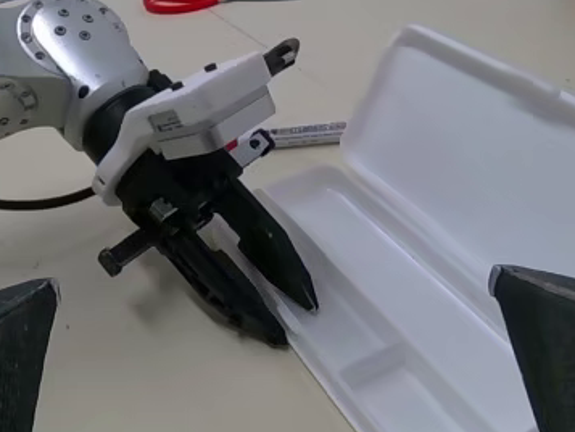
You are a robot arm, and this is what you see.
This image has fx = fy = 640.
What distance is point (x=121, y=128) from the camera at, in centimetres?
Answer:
Roughly 28.3 cm
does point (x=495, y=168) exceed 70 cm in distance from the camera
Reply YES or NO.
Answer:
NO
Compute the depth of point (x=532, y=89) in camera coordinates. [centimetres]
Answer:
Roughly 30.5 cm
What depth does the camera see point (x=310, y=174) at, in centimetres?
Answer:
Roughly 40.7 cm
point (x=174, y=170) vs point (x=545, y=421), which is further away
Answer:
Point (x=174, y=170)
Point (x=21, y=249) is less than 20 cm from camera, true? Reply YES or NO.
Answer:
NO
